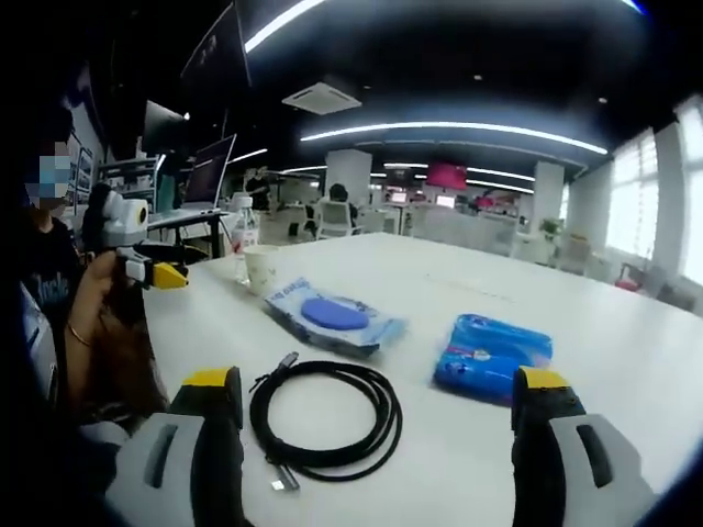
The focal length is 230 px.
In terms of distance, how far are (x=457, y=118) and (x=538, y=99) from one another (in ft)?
5.269

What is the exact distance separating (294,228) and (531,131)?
4.928 m

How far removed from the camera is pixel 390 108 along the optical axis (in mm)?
3324

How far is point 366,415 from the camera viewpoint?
18.2 cm

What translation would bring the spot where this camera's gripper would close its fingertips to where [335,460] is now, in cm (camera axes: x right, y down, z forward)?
(-3.9, 8.3, -0.4)

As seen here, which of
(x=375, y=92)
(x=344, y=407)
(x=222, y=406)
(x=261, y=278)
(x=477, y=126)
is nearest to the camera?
(x=222, y=406)

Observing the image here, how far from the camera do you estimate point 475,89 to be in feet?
7.403

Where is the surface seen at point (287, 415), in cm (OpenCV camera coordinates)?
(-7.7, 13.2, 16.8)

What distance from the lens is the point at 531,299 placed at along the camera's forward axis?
488 mm

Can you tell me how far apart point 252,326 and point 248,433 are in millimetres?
181

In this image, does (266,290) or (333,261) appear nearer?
(266,290)

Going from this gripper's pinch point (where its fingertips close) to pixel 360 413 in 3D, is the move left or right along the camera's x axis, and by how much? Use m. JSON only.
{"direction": "left", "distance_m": 0.023}

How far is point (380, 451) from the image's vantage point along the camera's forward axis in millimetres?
144

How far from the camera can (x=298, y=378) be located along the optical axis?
21.8 cm

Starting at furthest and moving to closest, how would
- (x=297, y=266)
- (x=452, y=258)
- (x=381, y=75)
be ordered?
1. (x=381, y=75)
2. (x=452, y=258)
3. (x=297, y=266)

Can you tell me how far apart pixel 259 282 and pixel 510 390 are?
408mm

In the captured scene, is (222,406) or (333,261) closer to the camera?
(222,406)

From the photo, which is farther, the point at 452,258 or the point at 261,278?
the point at 452,258

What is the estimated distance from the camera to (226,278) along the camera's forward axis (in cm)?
45.3

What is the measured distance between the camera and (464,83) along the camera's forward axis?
2.198 metres

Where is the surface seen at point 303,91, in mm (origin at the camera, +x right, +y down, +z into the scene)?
(-1011, -2544, 2548)

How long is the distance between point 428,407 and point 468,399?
4.6cm

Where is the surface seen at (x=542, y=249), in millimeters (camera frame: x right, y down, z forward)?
(2316, -250, 2611)

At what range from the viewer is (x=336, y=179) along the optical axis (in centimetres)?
497.4

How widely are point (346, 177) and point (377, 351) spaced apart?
17.093ft

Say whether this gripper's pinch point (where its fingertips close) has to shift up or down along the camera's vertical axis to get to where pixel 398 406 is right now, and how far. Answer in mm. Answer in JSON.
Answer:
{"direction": "down", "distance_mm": 74}

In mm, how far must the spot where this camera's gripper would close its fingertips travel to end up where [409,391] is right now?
118
